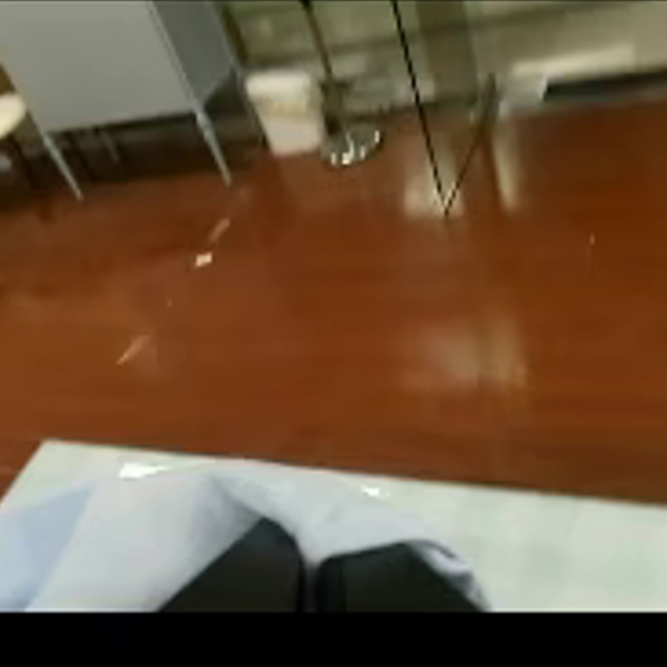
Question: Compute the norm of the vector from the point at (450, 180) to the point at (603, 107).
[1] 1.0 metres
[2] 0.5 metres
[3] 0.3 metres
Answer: [2]

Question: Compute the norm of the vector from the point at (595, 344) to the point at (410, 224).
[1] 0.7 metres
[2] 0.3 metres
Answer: [1]

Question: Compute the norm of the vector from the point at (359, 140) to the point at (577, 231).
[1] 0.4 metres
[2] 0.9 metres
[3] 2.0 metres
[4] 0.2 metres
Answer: [2]

